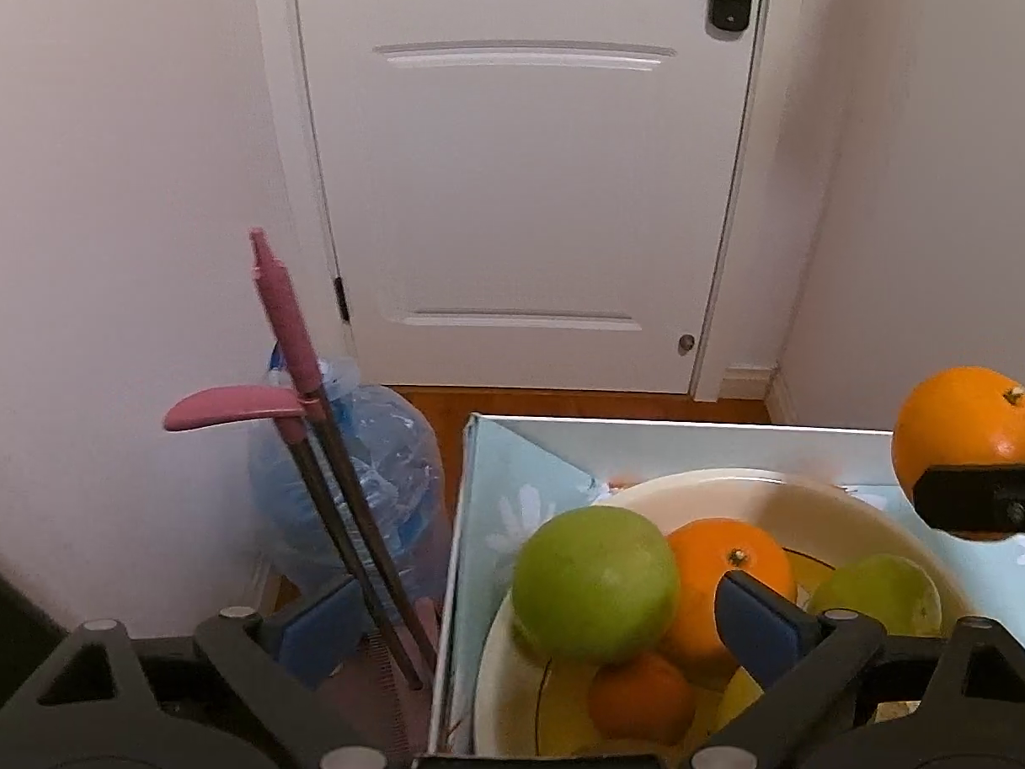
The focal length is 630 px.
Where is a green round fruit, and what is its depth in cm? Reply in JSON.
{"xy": [596, 576], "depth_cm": 17.7}
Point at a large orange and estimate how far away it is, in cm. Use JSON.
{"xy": [966, 416], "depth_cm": 15.0}
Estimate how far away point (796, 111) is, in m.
0.910
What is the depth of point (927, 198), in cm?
70.3
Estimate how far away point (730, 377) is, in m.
1.376
